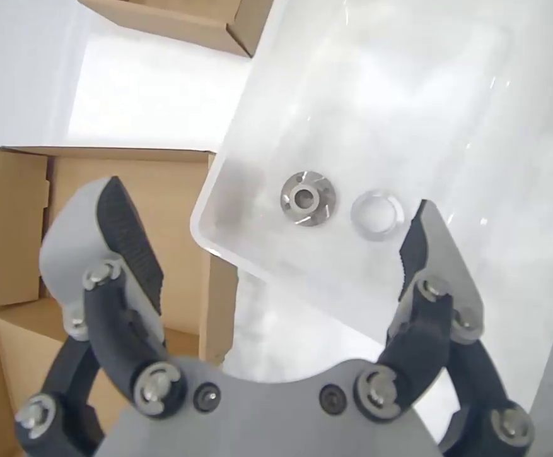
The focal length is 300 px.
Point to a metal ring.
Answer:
(376,213)

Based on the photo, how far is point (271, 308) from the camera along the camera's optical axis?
32.6 cm

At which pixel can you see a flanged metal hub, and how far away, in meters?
(308,198), 0.299 meters

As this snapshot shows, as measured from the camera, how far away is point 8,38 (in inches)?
40.32

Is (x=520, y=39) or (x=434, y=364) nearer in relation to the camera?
(x=434, y=364)

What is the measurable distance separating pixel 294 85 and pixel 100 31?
28.2cm

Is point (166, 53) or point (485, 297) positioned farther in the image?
point (166, 53)

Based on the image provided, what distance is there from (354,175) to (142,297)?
252 mm

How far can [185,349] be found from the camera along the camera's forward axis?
0.326 meters

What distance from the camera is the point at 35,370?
348 millimetres

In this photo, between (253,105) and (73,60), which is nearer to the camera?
(253,105)

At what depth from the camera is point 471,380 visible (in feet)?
0.267

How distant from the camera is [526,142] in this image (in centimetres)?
26.1

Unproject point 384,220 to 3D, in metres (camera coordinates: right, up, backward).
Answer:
(0.103, 0.008, -0.295)

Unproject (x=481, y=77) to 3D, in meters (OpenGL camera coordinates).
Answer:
(0.188, 0.136, -0.265)

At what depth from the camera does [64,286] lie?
86 mm

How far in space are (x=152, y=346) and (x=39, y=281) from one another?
43.3 cm

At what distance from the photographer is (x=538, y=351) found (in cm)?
28.0

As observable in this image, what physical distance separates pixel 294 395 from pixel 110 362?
0.043 metres
